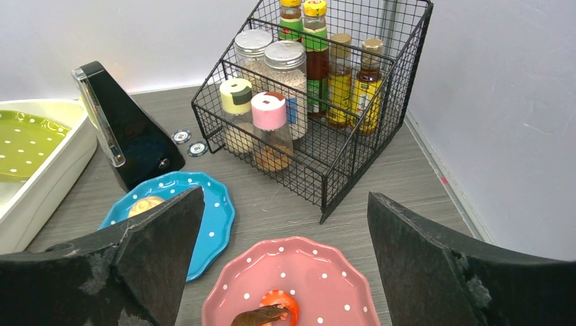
Centring the blue plate located at (170, 183) horizontally in the photo means moving it to the right.
Decreasing the gripper's distance from the pink plate located at (299, 266) requires a lateral move to the right.
Since the shrimp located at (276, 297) won't move, the blue plate located at (170, 183) must go to the right in the image to meet it.
Vertical direction in the photo, the shrimp to the blue plate located at (170, 183): up.
